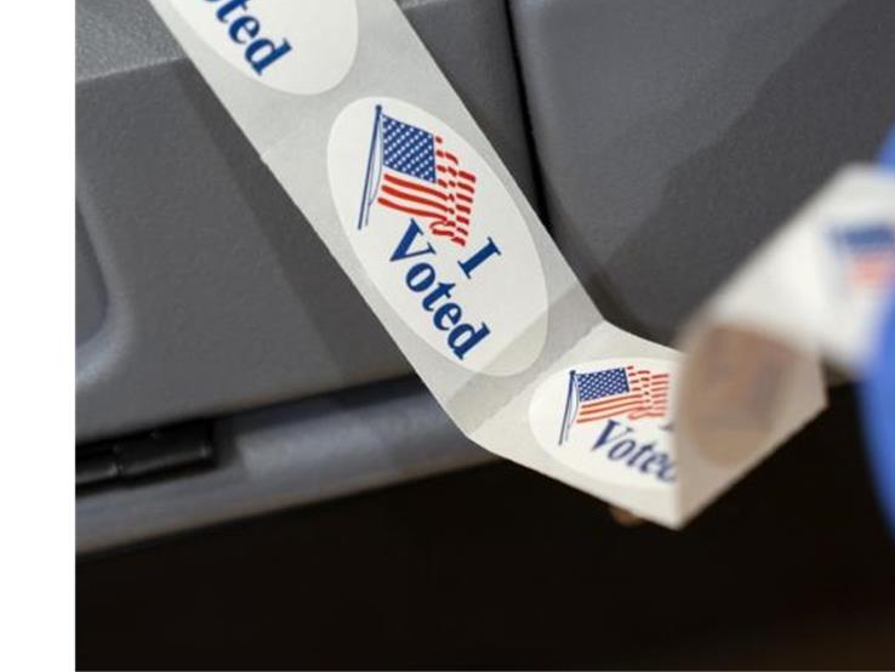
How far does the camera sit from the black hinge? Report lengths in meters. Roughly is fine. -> About 0.49 m.
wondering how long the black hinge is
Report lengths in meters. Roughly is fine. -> It's 0.03 m long.
